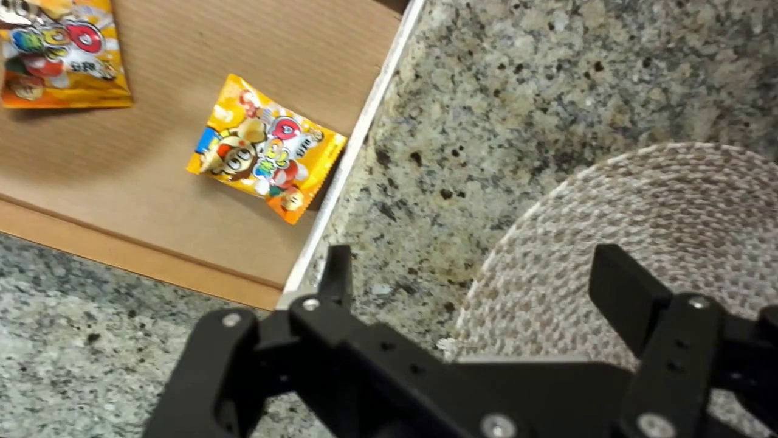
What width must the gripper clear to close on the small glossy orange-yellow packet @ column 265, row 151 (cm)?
10.9 cm
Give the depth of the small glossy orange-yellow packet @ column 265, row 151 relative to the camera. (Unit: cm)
38.9 cm
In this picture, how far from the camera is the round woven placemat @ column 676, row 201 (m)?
0.357 m
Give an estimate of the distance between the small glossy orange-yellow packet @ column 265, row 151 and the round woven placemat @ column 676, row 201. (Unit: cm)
34.2 cm
